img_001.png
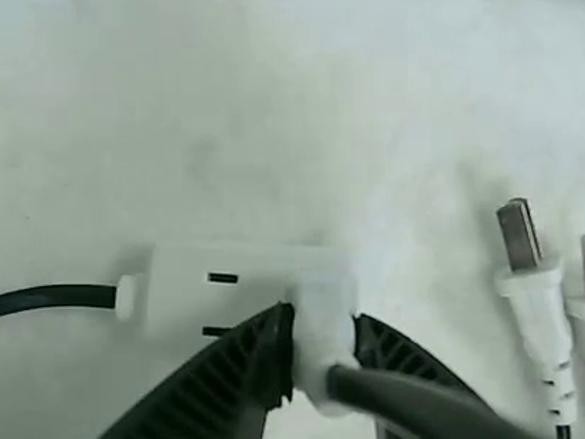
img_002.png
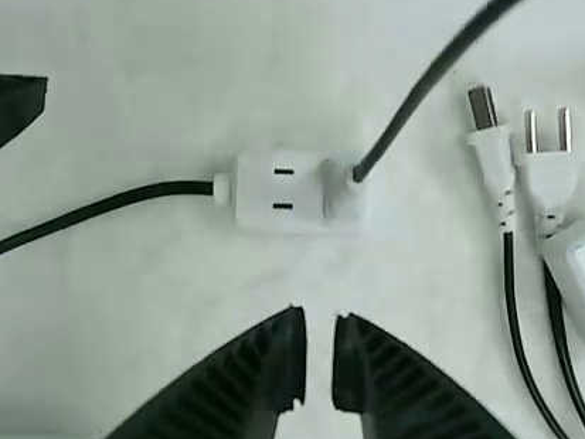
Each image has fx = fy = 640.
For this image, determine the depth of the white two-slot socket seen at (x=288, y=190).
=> 23.9 cm
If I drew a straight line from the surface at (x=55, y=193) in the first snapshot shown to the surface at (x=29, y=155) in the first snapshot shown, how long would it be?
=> 1.2 cm
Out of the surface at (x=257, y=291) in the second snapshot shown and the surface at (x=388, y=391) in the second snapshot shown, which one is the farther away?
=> the surface at (x=257, y=291) in the second snapshot shown
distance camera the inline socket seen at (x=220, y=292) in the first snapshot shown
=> 15.5 cm
